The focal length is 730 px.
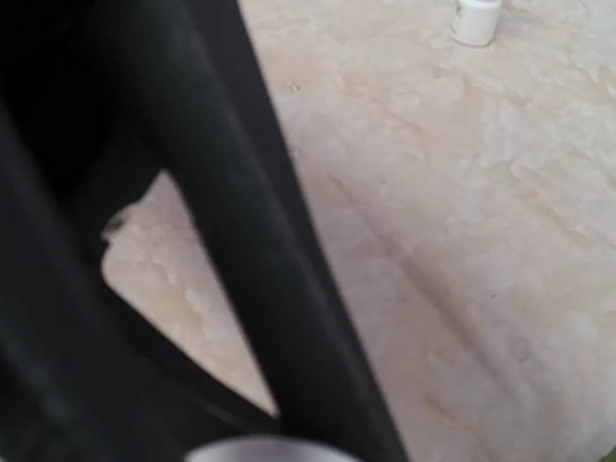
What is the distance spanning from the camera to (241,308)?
0.09 m

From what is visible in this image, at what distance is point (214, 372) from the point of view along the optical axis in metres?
0.32

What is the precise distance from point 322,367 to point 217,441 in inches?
0.83

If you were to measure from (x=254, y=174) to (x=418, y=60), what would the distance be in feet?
1.33

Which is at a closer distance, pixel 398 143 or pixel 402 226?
pixel 402 226

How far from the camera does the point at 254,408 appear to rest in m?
0.10

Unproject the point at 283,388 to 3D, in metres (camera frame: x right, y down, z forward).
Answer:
(-0.003, 0.019, 0.088)

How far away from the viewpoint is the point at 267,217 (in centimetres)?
8.6

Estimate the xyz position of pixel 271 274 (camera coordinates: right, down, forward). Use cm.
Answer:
(-0.4, 0.5, 8.6)

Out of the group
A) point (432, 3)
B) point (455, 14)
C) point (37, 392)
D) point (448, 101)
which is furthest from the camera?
point (432, 3)

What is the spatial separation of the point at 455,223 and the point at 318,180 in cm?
7.8

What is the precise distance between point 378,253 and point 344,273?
0.02m

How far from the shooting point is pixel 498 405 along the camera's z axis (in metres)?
0.31

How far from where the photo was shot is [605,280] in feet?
1.16

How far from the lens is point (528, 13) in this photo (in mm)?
508

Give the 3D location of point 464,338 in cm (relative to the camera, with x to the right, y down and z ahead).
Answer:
(7.3, 4.9, 33.3)

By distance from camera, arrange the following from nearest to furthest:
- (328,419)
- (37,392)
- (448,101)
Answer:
1. (37,392)
2. (328,419)
3. (448,101)

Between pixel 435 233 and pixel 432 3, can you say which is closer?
pixel 435 233

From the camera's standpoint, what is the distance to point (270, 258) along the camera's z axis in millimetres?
86

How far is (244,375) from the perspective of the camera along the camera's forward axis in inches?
12.56

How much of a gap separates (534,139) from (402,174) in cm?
8.7

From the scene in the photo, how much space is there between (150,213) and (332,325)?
0.31 meters

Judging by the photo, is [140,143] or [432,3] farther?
[432,3]
